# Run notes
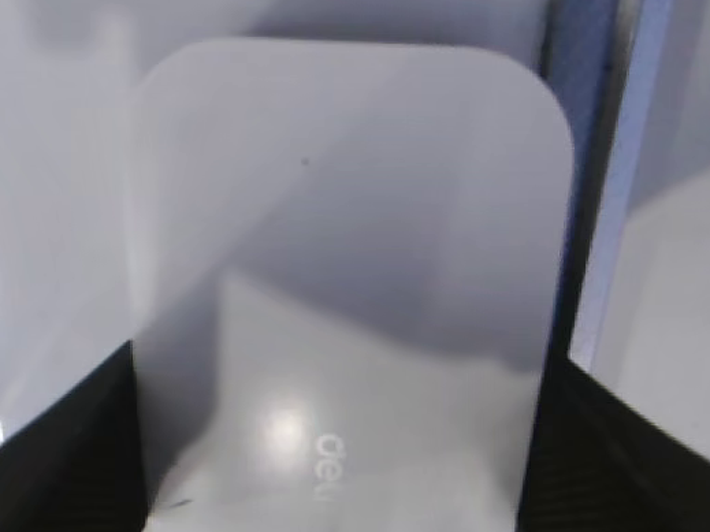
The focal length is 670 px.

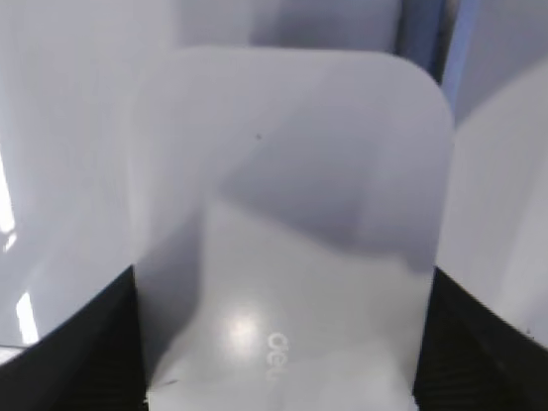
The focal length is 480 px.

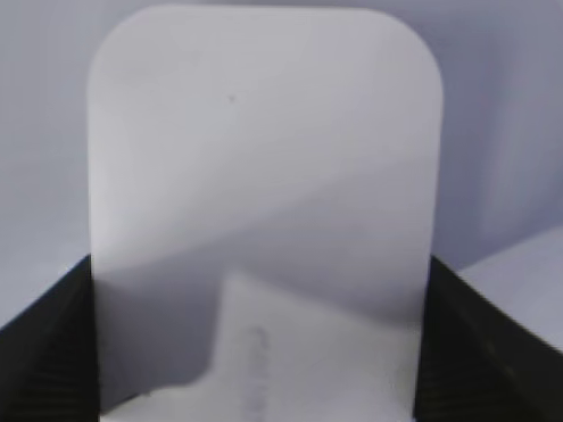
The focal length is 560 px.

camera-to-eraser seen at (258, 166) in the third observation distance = 9.6 cm
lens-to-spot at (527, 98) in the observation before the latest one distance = 14.4 cm
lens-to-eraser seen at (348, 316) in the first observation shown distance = 9.8 cm
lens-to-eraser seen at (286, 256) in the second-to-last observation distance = 9.7 cm
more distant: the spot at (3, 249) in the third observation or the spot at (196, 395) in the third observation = the spot at (3, 249) in the third observation
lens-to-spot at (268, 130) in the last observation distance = 9.4 cm
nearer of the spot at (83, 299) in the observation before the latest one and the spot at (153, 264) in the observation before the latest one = the spot at (153, 264) in the observation before the latest one
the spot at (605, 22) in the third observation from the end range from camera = 11.3 cm
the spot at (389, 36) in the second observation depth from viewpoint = 13.2 cm
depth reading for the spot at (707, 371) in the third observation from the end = 15.2 cm
